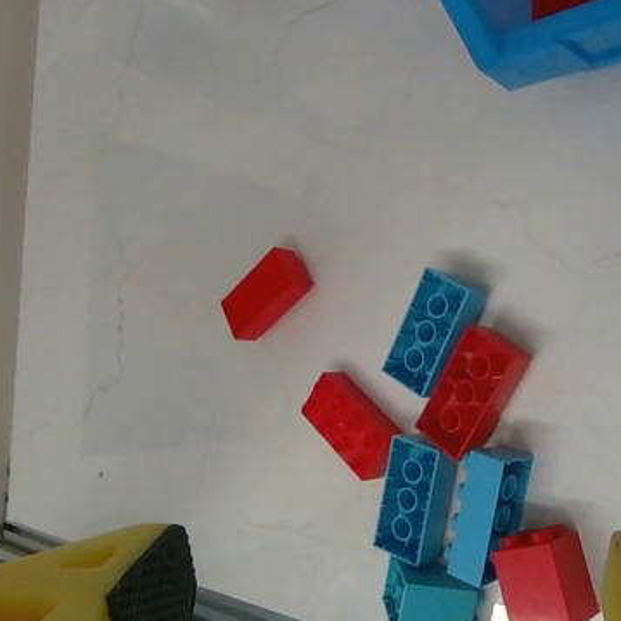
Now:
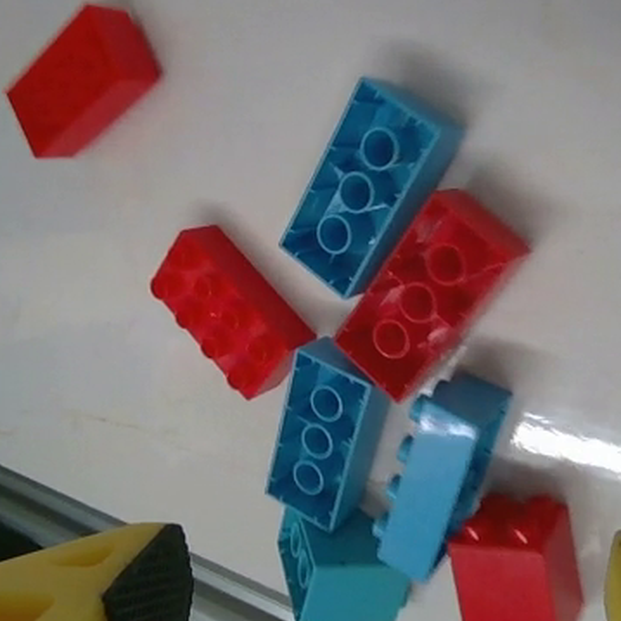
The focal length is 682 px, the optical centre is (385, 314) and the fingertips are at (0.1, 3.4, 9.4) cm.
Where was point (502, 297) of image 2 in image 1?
[519, 390]
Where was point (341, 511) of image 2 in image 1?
[424, 552]
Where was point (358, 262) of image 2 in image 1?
[428, 373]
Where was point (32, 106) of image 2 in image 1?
[235, 308]
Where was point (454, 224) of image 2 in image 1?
[482, 342]
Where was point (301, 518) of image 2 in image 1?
[397, 560]
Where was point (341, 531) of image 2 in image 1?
[425, 570]
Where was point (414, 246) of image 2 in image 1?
[460, 359]
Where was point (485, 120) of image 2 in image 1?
[499, 287]
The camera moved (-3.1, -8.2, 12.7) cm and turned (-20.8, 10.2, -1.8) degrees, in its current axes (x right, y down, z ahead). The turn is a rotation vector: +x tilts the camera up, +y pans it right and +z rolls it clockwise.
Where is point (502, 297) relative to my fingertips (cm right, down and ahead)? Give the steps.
Match in image 1: (519, 390)
Lens distortion: small
Corrected for the turn = (519, 390) rotated by (20.8, -10.2, 1.8) degrees = (398, 141)
Disparity in y = 141 - 297 = -156 px
Pixels from centre = 141 - 314 = -173 px
Depth = (focal length * move down - pixels from centre * move ahead) / disparity = (682 * (-8.2) - (-173) * 12.7) / (-156) = (-5592.4 - (-2197.1)) / (-156) = -3395.3 / (-156) = 21.8 cm
Right of the camera = (x - centre x) * depth / focal length = (502 - 385) * 21.8 / 682 = 3.7 cm
Down from the camera = (y - centre y) * depth / focal length = (297 - 314) * 21.8 / 682 = -0.5 cm
From the fingertips = (right, down, depth) - fingertips = (3.7, -0.5, 21.8) - (0.1, 3.4, 9.4) = (3.6, -3.9, 12.4) cm
Would closing now pinch that exact spot? no
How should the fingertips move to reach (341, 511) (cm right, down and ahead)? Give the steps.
Match in image 1: (424, 552)
Lens distortion: small
Corrected for the turn = (424, 552) rotated by (20.8, -10.2, 1.8) degrees = (299, 295)
Disparity in y = 295 - 511 = -216 px
Pixels from centre = 295 - 314 = -19 px
Depth = (focal length * move down - pixels from centre * move ahead) / disparity = (682 * (-8.2) - (-19) * 12.7) / (-216) = (-5592.4 - (-241.3)) / (-216) = -5351.1 / (-216) = 24.8 cm
Right of the camera = (x - centre x) * depth / focal length = (341 - 385) * 24.8 / 682 = -1.6 cm
Down from the camera = (y - centre y) * depth / focal length = (511 - 314) * 24.8 / 682 = 7.2 cm
From the fingertips = (right, down, depth) - fingertips = (-1.6, 7.2, 24.8) - (0.1, 3.4, 9.4) = (-1.7, 3.8, 15.4) cm
Would closing now pinch that exact spot? no
